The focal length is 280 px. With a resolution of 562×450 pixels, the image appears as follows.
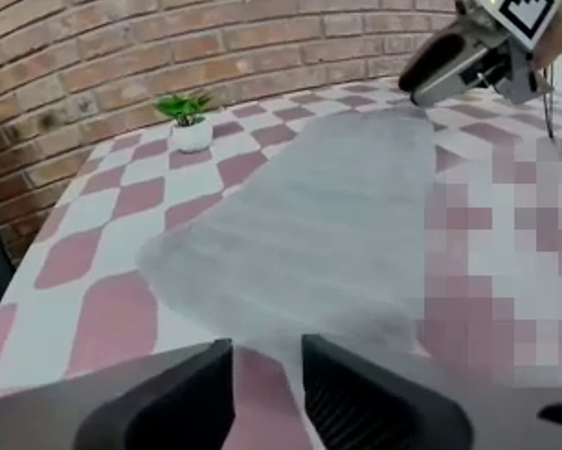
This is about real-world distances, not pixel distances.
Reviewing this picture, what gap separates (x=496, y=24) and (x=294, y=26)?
484 millimetres

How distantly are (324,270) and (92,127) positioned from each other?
0.622 meters

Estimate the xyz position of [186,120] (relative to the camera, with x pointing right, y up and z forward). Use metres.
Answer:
(-0.141, 0.156, 0.382)

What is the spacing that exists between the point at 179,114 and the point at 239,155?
0.361ft

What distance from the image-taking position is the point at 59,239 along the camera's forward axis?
25.8 cm

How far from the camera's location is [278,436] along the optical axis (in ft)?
0.382

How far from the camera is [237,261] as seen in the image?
0.213 metres

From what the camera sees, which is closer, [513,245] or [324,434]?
[324,434]

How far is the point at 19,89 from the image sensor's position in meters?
0.413

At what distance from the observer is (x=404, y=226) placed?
8.67 inches

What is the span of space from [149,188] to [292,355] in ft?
0.896

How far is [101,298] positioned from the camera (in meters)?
0.191

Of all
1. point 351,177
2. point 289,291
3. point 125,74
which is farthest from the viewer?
point 125,74

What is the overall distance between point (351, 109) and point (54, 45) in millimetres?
630

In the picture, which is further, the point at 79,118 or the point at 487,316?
the point at 79,118

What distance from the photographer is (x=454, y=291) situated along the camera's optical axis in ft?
0.546

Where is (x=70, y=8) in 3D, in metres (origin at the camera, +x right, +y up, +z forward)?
(-0.425, 0.435, 0.373)

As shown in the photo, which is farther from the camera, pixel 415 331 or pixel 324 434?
pixel 415 331

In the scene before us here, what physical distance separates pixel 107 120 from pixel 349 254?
1.993 ft

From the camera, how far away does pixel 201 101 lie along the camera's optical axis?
38.2 centimetres

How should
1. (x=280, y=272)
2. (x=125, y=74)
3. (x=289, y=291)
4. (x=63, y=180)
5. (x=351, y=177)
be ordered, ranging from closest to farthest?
(x=289, y=291)
(x=280, y=272)
(x=351, y=177)
(x=125, y=74)
(x=63, y=180)

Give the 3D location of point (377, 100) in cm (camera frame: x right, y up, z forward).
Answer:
(20.1, 25.3, 52.2)

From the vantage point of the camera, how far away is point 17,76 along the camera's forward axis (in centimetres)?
39.8
